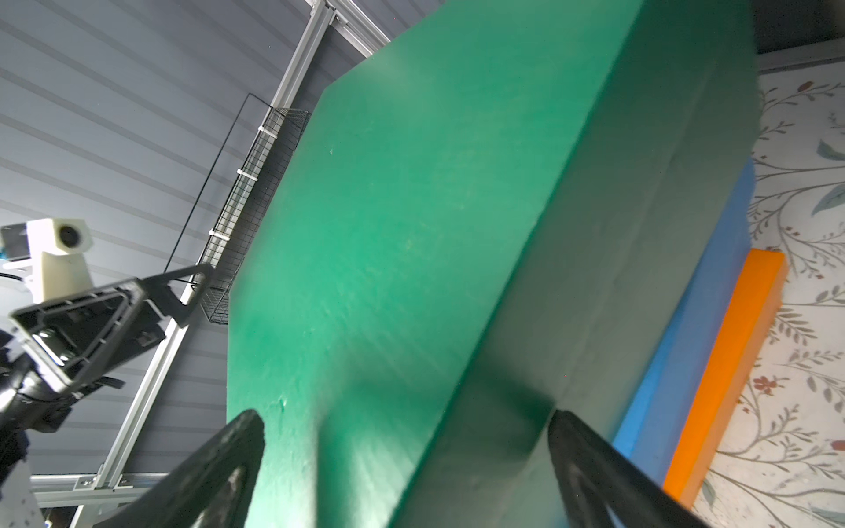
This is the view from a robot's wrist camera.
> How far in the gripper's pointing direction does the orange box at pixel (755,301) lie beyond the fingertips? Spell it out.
eleven centimetres
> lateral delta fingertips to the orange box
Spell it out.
twenty-three centimetres to the right
